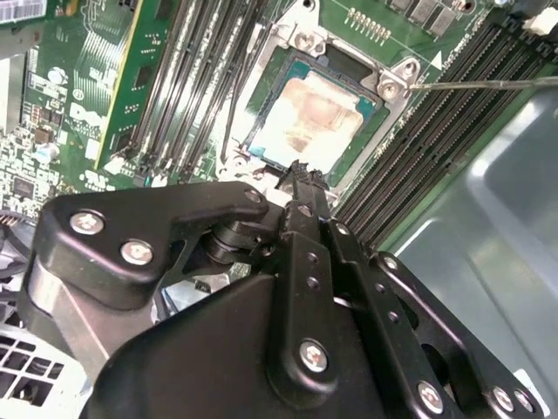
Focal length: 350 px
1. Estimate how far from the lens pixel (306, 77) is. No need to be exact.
About 0.16m.
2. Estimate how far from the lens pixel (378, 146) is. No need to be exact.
About 0.19m.
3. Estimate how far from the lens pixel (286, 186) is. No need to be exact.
About 0.16m.
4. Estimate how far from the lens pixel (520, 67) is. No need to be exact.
About 0.16m.
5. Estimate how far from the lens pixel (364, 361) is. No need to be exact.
About 0.08m.
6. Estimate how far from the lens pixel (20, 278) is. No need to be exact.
About 0.25m.
